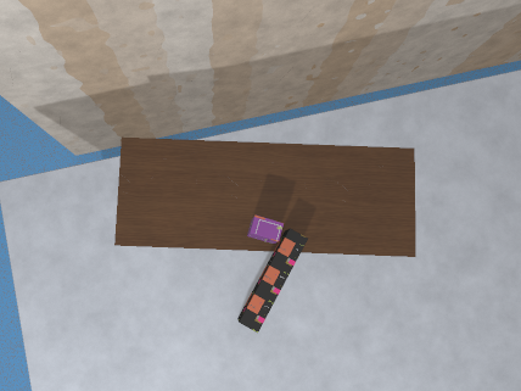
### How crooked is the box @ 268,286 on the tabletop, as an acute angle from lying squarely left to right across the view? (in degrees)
62 deg

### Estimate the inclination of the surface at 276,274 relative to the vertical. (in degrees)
90 deg

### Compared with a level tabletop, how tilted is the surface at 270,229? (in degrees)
0 deg

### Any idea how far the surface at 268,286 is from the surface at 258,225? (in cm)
13 cm

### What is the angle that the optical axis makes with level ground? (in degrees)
80 deg

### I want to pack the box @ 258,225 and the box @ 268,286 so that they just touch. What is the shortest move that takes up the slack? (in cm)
1 cm

